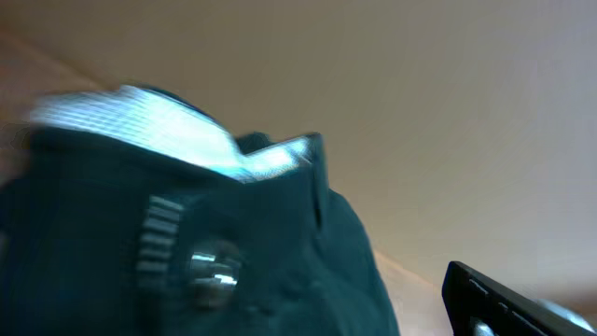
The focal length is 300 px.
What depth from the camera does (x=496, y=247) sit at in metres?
0.634

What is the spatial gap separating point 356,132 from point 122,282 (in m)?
0.338

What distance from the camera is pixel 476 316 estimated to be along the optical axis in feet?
0.264

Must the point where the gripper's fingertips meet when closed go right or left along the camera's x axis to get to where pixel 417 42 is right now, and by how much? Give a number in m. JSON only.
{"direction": "right", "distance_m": 0.119}

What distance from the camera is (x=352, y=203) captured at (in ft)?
1.628

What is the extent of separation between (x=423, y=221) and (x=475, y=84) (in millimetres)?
284

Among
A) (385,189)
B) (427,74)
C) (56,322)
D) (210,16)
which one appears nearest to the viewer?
(56,322)

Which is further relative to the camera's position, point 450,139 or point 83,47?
point 450,139

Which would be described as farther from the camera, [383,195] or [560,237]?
[560,237]

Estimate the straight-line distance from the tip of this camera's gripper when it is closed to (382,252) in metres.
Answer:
0.573

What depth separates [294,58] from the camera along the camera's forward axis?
311 millimetres

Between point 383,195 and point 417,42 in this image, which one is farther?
point 383,195

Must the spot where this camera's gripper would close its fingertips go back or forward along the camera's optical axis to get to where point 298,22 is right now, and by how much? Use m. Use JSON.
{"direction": "forward", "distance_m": 0.190}

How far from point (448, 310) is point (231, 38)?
286 mm

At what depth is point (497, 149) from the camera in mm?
418

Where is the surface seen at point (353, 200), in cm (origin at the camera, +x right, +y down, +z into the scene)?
(8.6, 5.1, 49.2)

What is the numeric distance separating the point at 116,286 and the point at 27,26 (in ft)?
1.052

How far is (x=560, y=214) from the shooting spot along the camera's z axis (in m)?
0.548

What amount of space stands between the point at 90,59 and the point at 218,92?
5.00 inches

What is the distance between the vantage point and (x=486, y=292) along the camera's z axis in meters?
0.074

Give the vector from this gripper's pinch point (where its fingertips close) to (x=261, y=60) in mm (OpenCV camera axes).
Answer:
(-38, -145, 216)

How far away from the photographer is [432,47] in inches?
12.01

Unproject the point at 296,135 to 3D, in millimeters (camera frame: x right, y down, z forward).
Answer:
(-5, -42, 388)

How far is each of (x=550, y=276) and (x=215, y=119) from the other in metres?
0.913

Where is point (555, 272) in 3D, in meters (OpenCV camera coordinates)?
(0.636, 0.257, 0.745)

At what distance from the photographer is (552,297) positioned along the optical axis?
2.899ft

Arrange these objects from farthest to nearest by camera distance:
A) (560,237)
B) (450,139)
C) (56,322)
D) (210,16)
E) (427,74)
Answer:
(560,237) > (450,139) > (427,74) > (210,16) > (56,322)
